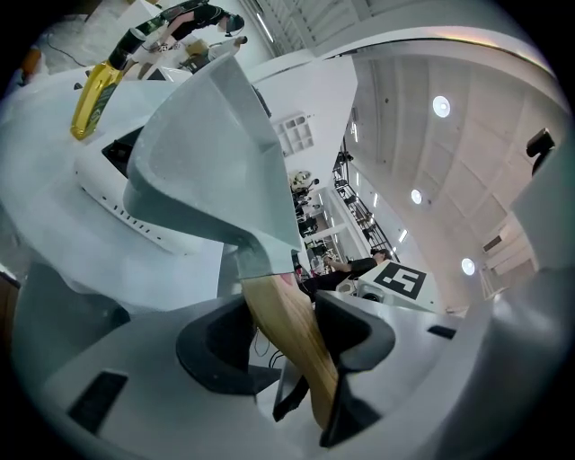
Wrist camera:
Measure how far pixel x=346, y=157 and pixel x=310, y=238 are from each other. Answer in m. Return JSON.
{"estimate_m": 4.07}
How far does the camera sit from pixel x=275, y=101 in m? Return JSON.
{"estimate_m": 2.56}
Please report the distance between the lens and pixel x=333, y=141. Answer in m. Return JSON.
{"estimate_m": 3.76}
